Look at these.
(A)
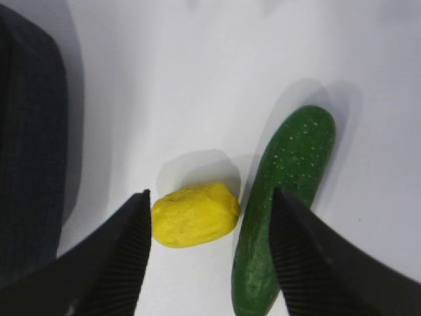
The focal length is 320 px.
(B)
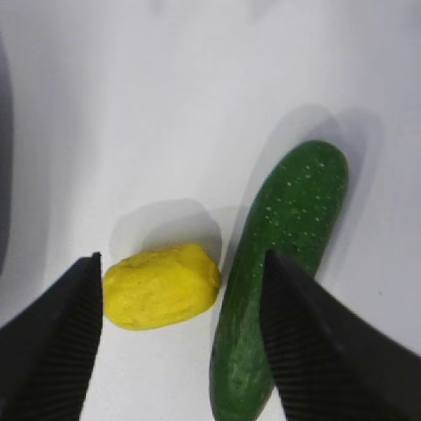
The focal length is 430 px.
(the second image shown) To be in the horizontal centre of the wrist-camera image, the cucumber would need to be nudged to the left.
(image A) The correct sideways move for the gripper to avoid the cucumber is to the left.
